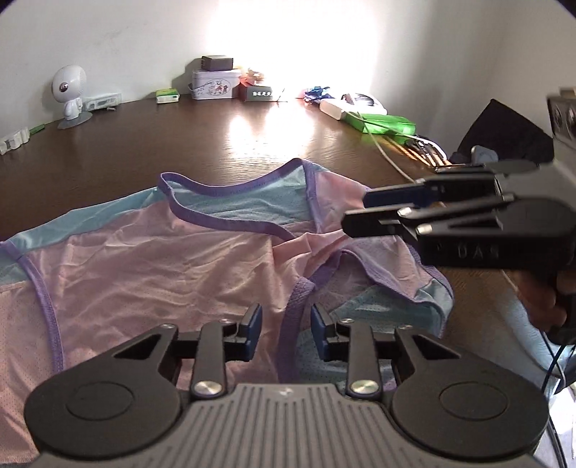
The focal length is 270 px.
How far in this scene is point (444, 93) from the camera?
79.0 cm

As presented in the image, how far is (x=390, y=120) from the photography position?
1.608 feet

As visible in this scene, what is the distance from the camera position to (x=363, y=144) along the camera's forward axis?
43.2 centimetres

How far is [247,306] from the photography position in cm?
18.1

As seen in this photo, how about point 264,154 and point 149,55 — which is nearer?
point 264,154

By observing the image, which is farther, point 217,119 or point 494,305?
point 217,119

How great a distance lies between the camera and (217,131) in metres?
0.385

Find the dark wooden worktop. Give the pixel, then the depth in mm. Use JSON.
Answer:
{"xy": [180, 144], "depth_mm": 343}

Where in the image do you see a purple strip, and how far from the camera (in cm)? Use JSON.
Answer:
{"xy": [293, 317], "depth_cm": 16.8}

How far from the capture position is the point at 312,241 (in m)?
0.228

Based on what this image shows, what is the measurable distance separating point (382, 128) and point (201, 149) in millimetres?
351

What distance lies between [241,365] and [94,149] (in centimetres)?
38.1

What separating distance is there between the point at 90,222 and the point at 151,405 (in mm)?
230

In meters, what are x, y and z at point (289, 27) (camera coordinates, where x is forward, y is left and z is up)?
(0.504, -0.004, 0.525)

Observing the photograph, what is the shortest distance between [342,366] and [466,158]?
828 mm

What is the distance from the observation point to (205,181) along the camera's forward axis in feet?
0.939

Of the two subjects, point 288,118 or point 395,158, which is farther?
point 288,118

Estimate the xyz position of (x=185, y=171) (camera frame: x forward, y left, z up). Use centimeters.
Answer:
(29.6, 12.1, 8.5)

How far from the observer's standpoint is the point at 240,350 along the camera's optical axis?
0.095 meters
